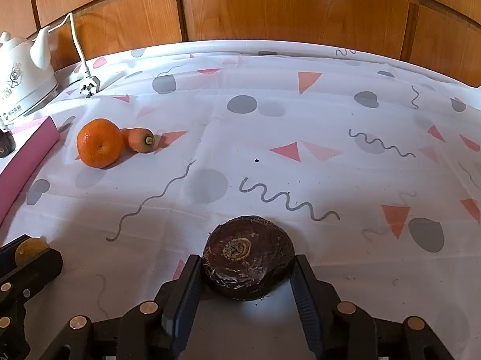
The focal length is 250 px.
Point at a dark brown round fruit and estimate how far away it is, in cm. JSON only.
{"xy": [248, 263], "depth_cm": 10.5}
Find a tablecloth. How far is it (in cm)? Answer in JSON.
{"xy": [331, 165], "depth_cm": 17.5}
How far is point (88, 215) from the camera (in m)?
0.144
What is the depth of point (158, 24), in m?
0.332
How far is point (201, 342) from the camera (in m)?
0.095
